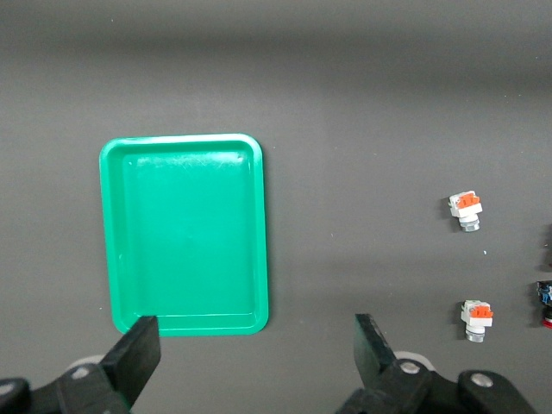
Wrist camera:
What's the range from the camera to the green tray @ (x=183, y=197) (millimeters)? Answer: The green tray @ (x=183, y=197) sits about 566 mm away.
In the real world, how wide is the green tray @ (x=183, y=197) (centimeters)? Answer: About 26.4 cm across.
